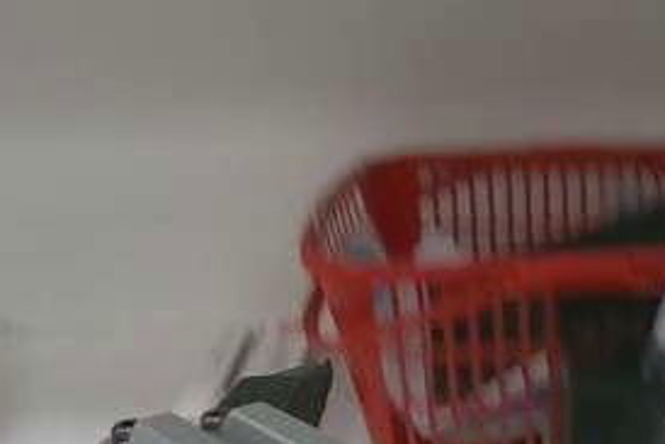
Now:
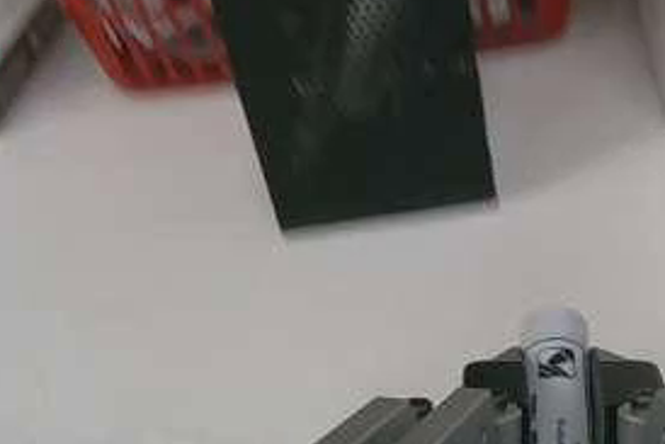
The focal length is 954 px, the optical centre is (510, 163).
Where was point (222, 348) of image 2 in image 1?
out of view
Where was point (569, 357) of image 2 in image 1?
out of view
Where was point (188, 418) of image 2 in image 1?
out of view
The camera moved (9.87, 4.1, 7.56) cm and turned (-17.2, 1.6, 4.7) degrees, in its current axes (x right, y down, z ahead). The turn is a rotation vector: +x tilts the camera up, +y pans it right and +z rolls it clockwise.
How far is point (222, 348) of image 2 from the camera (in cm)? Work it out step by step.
Match in image 1: out of view, so can't triangulate
Depth by eye: about 27.1 cm
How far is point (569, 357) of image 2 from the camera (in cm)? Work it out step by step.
Match in image 1: out of view, so can't triangulate
Depth by eye: about 19.1 cm
